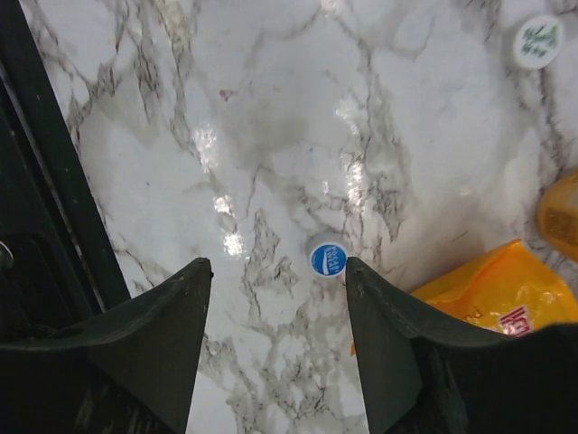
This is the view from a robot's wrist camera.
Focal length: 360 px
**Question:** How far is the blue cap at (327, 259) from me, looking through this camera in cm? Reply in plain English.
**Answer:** About 24.9 cm.

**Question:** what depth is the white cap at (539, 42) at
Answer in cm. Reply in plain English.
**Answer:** Approximately 20.3 cm.

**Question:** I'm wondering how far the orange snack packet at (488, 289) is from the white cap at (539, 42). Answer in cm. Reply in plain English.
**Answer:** My estimate is 14.6 cm.

